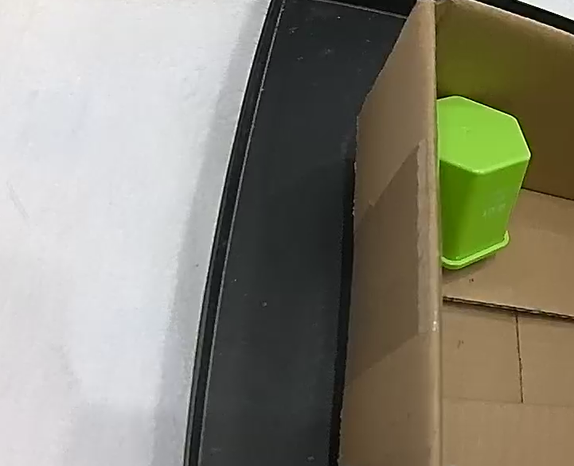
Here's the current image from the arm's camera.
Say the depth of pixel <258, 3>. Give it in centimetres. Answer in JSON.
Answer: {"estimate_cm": 32.1}
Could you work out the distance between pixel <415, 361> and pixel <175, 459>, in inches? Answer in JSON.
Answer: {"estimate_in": 4.2}
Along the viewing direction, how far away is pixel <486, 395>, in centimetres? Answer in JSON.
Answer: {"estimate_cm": 22.4}
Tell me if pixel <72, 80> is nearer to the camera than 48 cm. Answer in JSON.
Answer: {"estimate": true}
